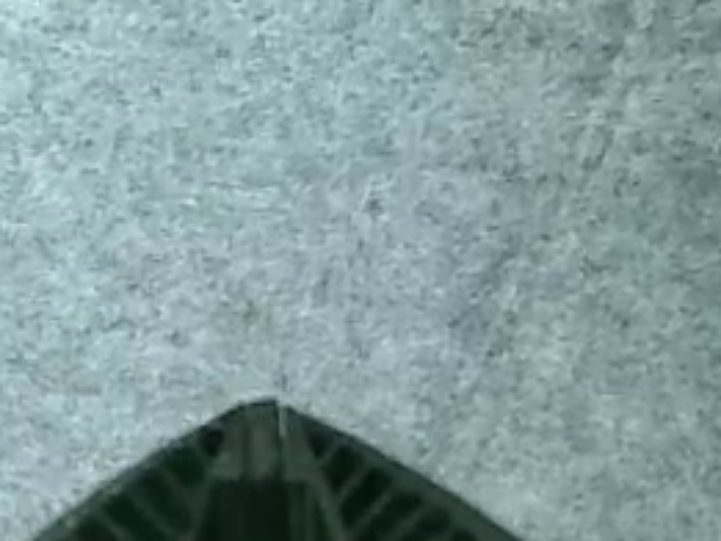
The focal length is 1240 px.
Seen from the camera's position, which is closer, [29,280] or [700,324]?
[700,324]

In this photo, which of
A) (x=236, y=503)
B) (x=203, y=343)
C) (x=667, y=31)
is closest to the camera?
(x=236, y=503)

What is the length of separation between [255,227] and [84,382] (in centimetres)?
5.2

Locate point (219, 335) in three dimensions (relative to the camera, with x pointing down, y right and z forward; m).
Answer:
(0.014, -0.030, 0.266)

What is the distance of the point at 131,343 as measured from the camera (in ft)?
0.89

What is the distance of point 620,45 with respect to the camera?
24.5 cm

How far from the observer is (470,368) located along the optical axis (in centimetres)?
25.6

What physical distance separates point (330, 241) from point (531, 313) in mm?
44

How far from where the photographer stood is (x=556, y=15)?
24.7cm

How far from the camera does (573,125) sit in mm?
248

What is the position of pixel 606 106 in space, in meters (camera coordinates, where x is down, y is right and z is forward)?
(-0.033, 0.049, 0.246)

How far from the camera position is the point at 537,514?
254 mm

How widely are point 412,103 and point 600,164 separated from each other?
0.04 meters

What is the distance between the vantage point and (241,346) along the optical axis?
0.27 metres

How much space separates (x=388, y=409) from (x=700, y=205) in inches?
2.97

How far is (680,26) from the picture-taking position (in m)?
0.24

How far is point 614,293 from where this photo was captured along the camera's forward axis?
0.25 meters

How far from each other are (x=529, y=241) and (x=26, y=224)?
0.11 metres

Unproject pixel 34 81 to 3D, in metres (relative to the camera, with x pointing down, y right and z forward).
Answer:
(-0.041, -0.071, 0.271)

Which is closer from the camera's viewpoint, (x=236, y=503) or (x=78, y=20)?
(x=236, y=503)

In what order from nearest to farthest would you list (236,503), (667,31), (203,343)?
1. (236,503)
2. (667,31)
3. (203,343)

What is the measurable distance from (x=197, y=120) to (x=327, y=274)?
43mm

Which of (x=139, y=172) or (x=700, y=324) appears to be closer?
(x=700, y=324)
